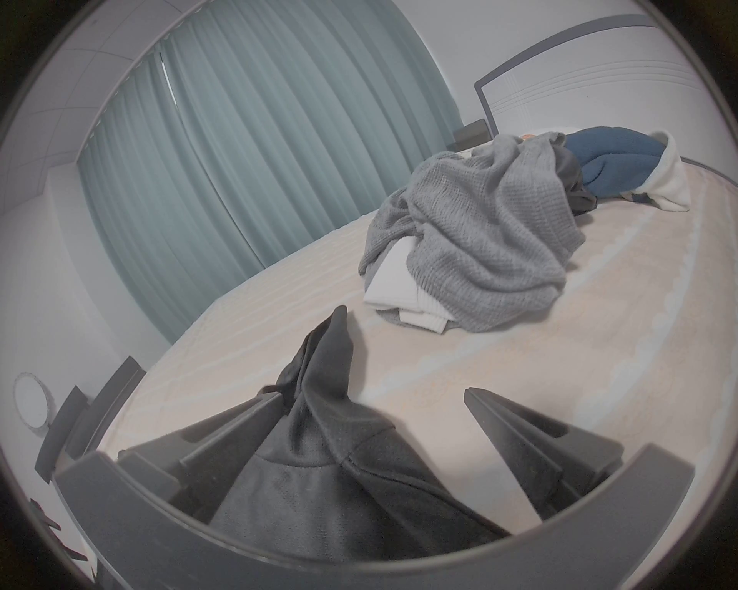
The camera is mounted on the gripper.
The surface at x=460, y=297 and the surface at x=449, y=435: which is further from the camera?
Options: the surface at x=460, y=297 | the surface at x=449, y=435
the surface at x=460, y=297

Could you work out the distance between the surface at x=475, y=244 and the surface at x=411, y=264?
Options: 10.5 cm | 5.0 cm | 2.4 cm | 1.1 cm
5.0 cm

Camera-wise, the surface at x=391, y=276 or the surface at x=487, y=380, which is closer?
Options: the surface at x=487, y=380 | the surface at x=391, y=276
the surface at x=487, y=380

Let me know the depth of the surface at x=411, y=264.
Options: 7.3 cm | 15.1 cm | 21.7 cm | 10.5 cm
15.1 cm

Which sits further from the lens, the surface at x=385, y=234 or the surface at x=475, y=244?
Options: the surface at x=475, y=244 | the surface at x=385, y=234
the surface at x=385, y=234

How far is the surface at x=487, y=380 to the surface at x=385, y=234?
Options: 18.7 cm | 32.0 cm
18.7 cm

